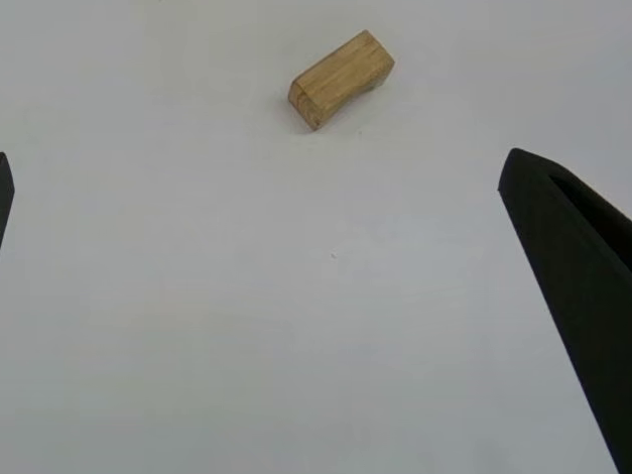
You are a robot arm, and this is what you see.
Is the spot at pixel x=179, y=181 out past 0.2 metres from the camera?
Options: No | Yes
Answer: Yes
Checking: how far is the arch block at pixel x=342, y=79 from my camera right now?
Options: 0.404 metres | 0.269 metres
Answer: 0.404 metres
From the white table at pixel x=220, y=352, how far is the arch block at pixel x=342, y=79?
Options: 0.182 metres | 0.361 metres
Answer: 0.182 metres
